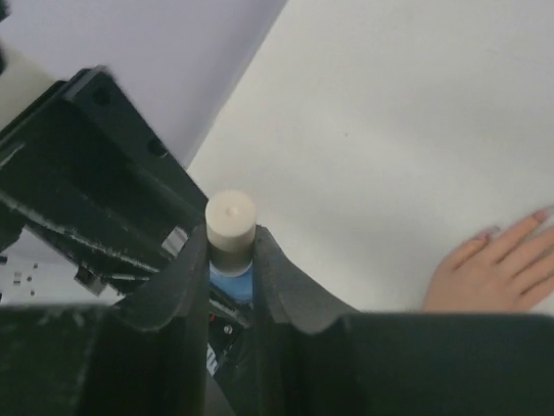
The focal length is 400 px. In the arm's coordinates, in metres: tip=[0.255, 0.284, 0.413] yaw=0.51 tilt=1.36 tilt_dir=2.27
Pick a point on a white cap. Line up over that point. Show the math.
White cap: at (231, 213)
Spot straight below the gripper: (479, 313)
Error right in the image ≈ 0.022 m, ignoring height (the point only appears left of the landing spot because of the viewpoint)
Error up in the image ≈ -0.004 m
Image right, in the arm's axes = (cos(yaw), sin(yaw)) = (cos(0.51), sin(0.51)) = (0.873, 0.488)
Image up, in the arm's axes = (-sin(yaw), cos(yaw)) = (-0.488, 0.873)
Move = error right · image right + error up · image up = 0.022 · (0.873, 0.488) + (-0.004) · (-0.488, 0.873) = (0.021, 0.007) m
New position = tip + move = (0.255, 0.284) + (0.021, 0.007) = (0.276, 0.291) m
Distance to move = √(0.021² + 0.007²) = 0.022 m
Lined up before the move (within 0.02 m)? 0.022 ≥ 0.02, so no
